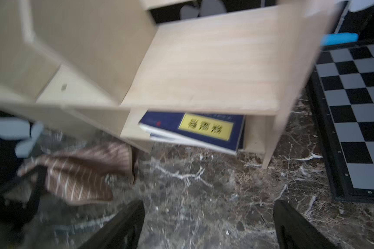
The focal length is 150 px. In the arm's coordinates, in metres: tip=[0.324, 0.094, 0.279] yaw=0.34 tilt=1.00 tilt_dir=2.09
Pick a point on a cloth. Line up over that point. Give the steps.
Cloth: pixel (83, 175)
Where the gripper would land: (240, 209)
Offset right in the picture ≈ -0.300 m
Offset up in the picture ≈ 0.054 m
Picture right, in the arm's axes = (cos(yaw), sin(yaw)) = (cos(0.34), sin(0.34)) = (0.943, 0.333)
Picture up, in the arm's axes = (-sin(yaw), cos(yaw)) = (-0.333, 0.943)
Move = offset right × picture right + offset up × picture up = -0.300 × (0.943, 0.333) + 0.054 × (-0.333, 0.943) = (-0.301, -0.049) m
New position = tip + move = (0.324, 0.094) + (-0.301, -0.049) = (0.023, 0.045) m
Distance to move = √((-0.301)² + (-0.049)²) = 0.305 m
Already lined up (within 0.02 m)? 0.305 ≥ 0.02, so no
